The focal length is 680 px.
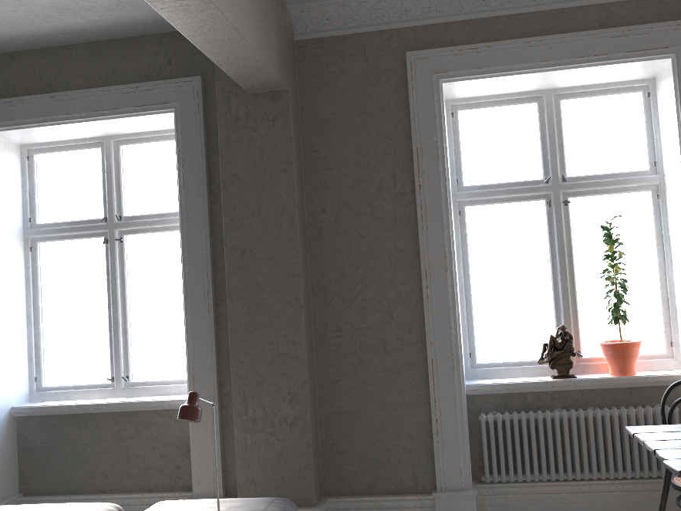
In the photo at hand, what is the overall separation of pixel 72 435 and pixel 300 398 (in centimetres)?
178

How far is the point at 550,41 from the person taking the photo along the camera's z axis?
404cm

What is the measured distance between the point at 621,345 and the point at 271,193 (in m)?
2.30

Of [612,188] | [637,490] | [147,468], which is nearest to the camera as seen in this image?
[637,490]

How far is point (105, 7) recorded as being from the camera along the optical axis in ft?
13.6

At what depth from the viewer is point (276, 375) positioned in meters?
4.07

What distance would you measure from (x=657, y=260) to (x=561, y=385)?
1026 millimetres

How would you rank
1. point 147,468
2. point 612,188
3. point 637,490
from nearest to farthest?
point 637,490
point 612,188
point 147,468

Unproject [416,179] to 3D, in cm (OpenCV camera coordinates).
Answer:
(47, -46, 414)

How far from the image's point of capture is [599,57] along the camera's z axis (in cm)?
398

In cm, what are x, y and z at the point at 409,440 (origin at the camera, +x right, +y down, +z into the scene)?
(42, 111, 409)

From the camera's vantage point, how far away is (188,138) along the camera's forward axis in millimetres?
4447

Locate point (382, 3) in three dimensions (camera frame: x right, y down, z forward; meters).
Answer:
(0.26, -1.55, 4.20)

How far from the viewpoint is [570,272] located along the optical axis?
4.35 m

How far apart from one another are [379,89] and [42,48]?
2316mm

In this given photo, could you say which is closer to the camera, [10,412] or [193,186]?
[193,186]

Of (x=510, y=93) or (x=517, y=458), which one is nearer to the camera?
(x=517, y=458)

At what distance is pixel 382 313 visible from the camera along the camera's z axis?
13.7 feet

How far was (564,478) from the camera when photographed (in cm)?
405

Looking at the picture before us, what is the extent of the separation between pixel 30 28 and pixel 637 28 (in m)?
3.71

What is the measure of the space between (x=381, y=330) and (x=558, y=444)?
126cm

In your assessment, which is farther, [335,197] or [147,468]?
[147,468]

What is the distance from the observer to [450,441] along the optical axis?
402 centimetres
